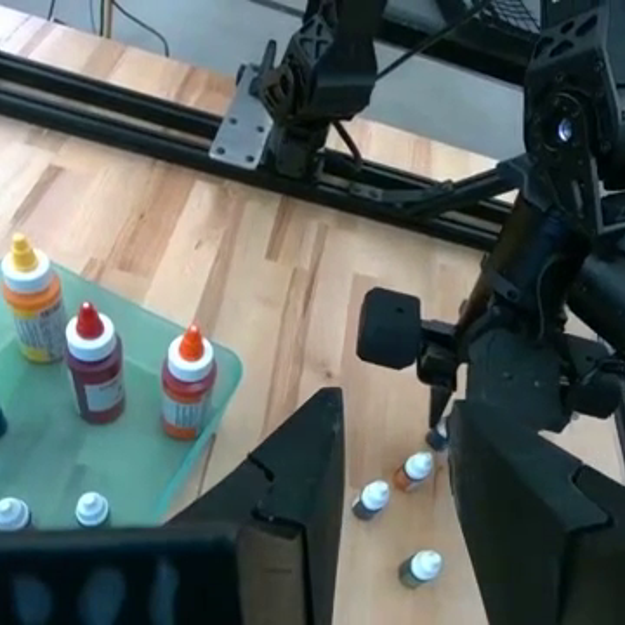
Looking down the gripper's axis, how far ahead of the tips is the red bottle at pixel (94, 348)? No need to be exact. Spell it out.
twenty-one centimetres
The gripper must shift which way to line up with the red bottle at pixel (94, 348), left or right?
left
